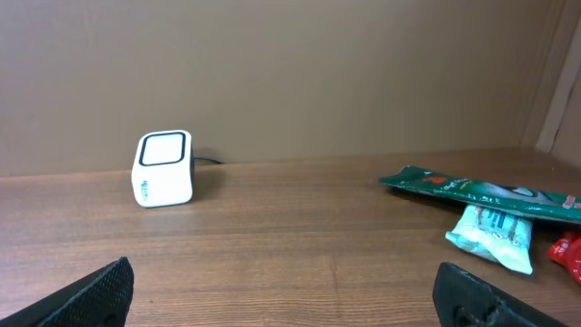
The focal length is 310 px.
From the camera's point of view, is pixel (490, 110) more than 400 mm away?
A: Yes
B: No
A: Yes
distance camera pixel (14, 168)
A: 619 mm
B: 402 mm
A: 619 mm
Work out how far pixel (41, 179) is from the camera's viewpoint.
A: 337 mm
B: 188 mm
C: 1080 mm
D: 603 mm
D: 603 mm
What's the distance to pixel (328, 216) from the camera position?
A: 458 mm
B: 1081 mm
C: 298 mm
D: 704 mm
A: 458 mm
